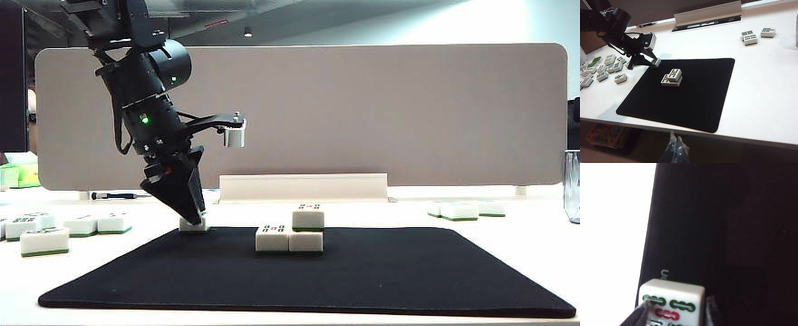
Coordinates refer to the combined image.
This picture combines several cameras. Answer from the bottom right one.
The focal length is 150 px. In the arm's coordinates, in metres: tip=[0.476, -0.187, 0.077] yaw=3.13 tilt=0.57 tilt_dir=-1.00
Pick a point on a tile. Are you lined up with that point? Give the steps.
Tile: pixel (671, 306)
Where the gripper would land: (679, 304)
Offset right in the image ≈ -0.005 m
Offset up in the image ≈ -0.002 m
Image right, in the arm's axes = (cos(yaw), sin(yaw)) = (cos(3.13), sin(3.13)) = (-1.000, 0.012)
Image up, in the arm's axes = (-sin(yaw), cos(yaw)) = (-0.012, -1.000)
Move = offset right × image right + offset up × image up = -0.005 × (-1.000, 0.012) + (-0.002) × (-0.012, -1.000) = (0.005, 0.002) m
Target = tip + move = (0.476, -0.187) + (0.005, 0.002) = (0.481, -0.185) m
Length of the move = √(0.005² + 0.002²) = 0.005 m
Lined up (within 0.02 m)? 0.005 < 0.02, so yes
